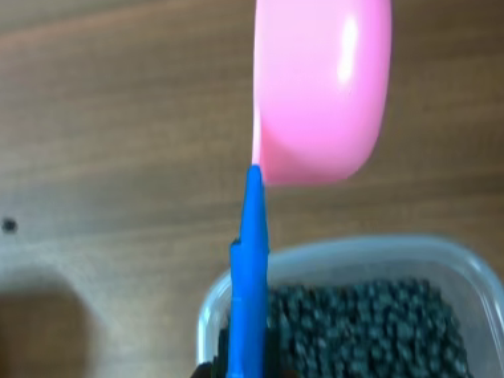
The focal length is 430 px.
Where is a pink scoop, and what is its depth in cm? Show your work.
Position in the image: (321, 25)
Edge pixels: (255, 85), (386, 87)
Apparent size = √((386 − 255)² + (87 − 85)²) = 131 px
Real size ≈ 3.6 cm
Depth = focal length × real size / apparent size = 430 × 3.6 / 131 = 11.8 cm
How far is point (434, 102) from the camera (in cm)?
33.0
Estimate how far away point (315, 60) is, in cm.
11.3
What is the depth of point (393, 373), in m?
0.25
